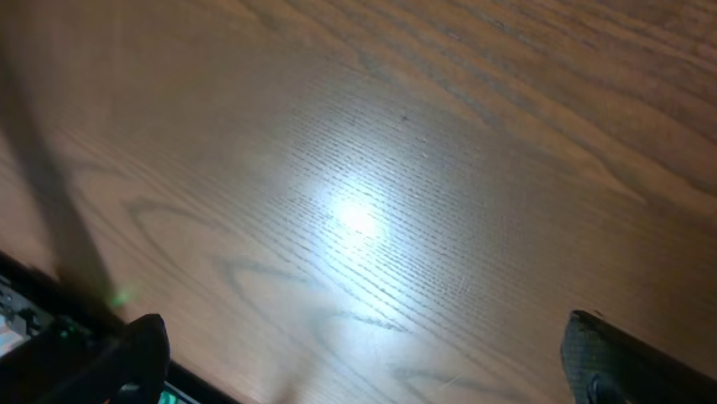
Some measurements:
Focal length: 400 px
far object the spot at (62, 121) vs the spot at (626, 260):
The spot at (62, 121).
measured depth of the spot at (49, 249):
0.46 m.
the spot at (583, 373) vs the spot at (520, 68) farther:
The spot at (520, 68).
